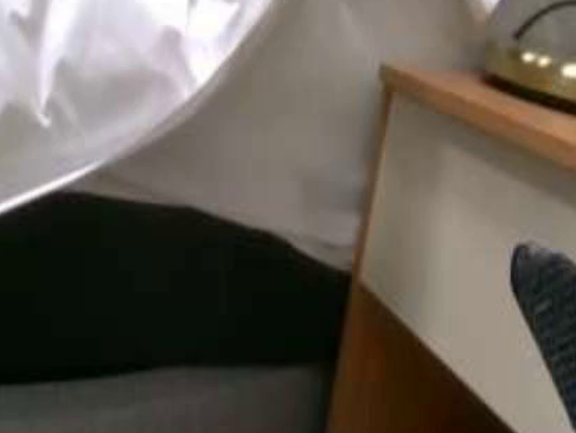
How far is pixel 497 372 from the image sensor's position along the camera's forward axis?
545 mm

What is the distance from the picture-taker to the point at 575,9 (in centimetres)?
74.7

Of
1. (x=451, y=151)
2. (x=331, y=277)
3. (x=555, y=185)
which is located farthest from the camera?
(x=331, y=277)

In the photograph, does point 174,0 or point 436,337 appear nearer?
point 174,0

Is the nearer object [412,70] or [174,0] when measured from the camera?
[174,0]

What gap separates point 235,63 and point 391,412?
389 millimetres

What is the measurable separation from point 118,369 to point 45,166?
231mm

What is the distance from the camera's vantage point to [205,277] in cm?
68.2

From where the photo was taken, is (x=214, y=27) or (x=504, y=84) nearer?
(x=214, y=27)

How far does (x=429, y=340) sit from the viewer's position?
621 millimetres

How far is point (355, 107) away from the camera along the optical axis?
67.4cm

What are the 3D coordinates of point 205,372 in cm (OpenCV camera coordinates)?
(-9.0, 12.6, 72.6)

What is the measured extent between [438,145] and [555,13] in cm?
21.1

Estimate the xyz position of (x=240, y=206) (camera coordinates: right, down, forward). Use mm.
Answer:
(-47, -6, 643)

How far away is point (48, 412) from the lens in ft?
2.051

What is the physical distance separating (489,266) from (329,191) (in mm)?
176

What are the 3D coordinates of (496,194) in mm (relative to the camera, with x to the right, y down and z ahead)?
(152, -11, 553)

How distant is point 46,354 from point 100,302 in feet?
0.217

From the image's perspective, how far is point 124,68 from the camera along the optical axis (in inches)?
19.80

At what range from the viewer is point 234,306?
710mm

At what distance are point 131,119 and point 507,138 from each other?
274 millimetres

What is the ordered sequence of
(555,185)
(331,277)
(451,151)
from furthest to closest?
(331,277) → (451,151) → (555,185)

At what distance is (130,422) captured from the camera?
66.8cm
